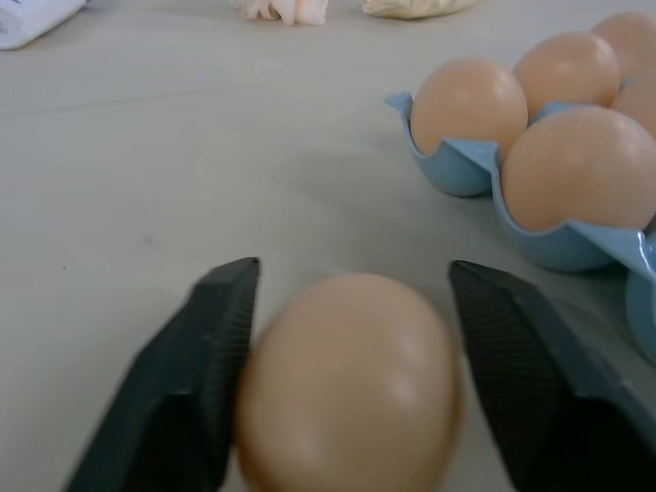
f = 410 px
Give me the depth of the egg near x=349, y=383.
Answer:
3 inches.
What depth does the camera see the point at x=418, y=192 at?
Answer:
6 inches.
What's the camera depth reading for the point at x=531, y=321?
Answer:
3 inches.
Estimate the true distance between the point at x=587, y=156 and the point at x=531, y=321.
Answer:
2 inches.
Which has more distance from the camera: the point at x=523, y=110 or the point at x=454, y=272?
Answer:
The point at x=523, y=110.
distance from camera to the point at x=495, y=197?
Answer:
5 inches.
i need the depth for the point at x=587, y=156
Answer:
4 inches.
